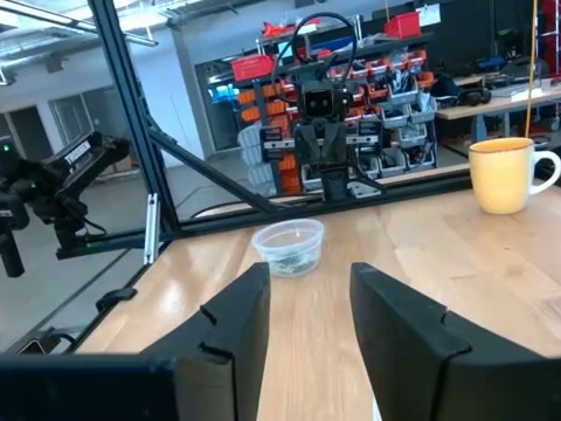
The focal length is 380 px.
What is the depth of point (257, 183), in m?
2.814
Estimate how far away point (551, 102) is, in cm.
196.8
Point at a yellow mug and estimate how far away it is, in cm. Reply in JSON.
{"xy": [505, 158], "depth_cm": 52.9}
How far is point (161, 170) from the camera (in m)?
0.766
